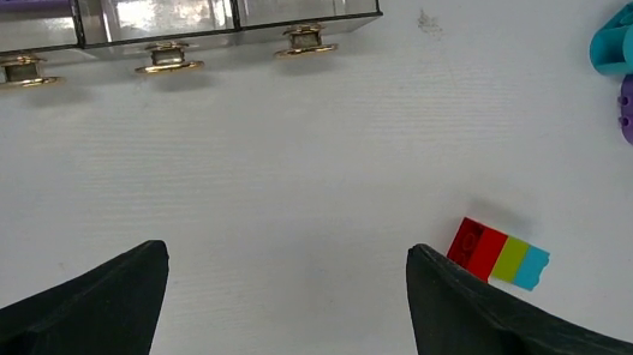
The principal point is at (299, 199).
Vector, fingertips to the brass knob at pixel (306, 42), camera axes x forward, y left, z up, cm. [12.8, -0.9, 11.0]
